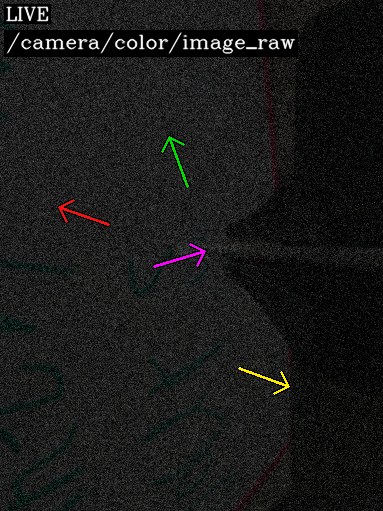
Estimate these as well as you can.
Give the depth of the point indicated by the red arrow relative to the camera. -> 162 millimeters
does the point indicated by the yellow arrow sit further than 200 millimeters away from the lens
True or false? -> true
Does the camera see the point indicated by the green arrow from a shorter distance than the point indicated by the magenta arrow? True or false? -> false
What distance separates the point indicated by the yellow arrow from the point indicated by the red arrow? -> 266 millimeters
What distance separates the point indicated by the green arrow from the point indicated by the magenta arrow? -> 90 millimeters
